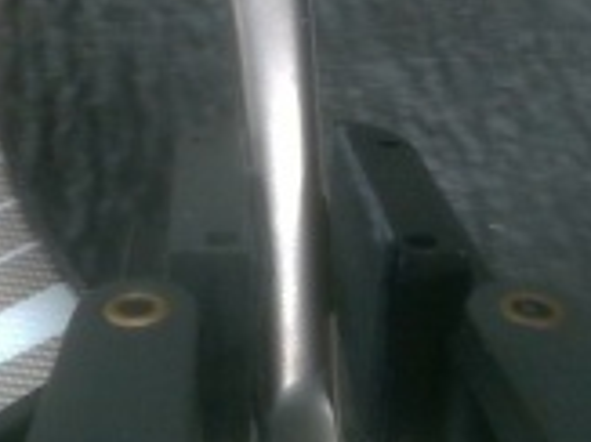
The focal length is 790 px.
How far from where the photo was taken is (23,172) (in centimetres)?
17.3

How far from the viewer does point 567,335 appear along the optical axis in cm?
7.3

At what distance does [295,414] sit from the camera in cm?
8.8

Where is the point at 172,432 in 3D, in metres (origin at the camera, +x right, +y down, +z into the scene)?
(-0.009, 0.015, 0.058)

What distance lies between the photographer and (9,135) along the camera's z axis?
6.88 inches

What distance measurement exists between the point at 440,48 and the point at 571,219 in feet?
0.181

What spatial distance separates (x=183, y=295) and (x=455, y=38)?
0.160 metres

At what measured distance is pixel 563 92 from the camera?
21.0 cm

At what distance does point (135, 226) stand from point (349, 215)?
3.85 inches

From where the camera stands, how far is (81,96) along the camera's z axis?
18.6cm

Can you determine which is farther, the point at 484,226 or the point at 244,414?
the point at 484,226

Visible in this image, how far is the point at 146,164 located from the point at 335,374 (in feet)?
0.352

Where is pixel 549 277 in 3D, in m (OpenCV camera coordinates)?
(0.058, 0.012, 0.191)

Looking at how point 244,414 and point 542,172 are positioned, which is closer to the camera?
point 244,414

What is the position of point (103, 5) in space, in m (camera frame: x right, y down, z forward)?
(-0.050, -0.057, 0.198)

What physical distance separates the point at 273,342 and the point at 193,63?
0.126 meters

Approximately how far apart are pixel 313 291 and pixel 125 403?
3.5 centimetres

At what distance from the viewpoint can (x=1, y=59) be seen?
0.590ft

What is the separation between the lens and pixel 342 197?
0.093 metres

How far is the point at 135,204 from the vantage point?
0.181 meters

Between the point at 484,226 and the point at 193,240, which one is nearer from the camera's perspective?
the point at 193,240
